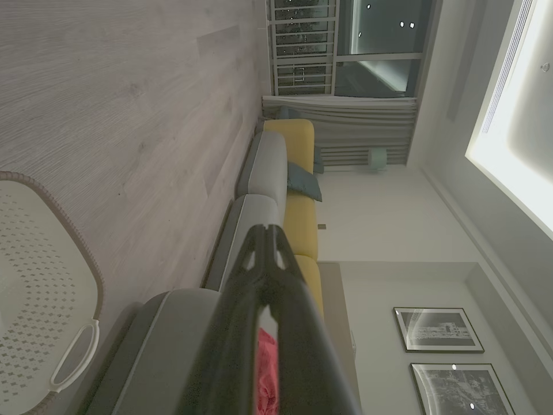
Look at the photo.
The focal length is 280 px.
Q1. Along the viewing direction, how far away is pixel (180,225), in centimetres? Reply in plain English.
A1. The z-distance from the camera to pixel (180,225) is 119.9 centimetres.

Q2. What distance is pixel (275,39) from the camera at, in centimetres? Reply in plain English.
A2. Pixel (275,39) sits 384.0 centimetres from the camera.

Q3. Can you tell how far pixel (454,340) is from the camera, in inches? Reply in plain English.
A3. The z-distance from the camera to pixel (454,340) is 102.3 inches.

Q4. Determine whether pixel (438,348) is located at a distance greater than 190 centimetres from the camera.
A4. Yes.

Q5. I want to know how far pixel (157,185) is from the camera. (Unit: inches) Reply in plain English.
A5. The range from the camera to pixel (157,185) is 39.5 inches.

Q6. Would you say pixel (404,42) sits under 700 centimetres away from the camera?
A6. Yes.

